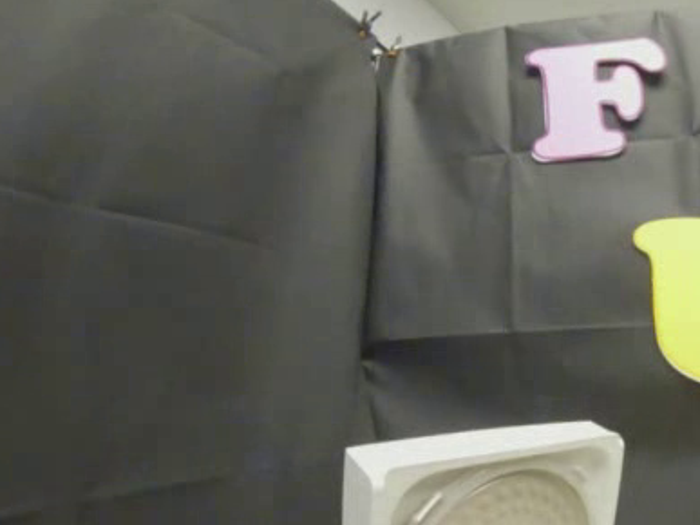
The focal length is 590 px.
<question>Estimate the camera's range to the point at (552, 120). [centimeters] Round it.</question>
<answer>120</answer>
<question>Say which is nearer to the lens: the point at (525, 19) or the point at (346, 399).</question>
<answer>point at (346, 399)</answer>
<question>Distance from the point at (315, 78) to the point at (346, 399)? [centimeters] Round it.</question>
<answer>81</answer>
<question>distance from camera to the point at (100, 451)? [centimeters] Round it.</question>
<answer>68</answer>
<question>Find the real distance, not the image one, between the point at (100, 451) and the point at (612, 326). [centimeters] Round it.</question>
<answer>87</answer>
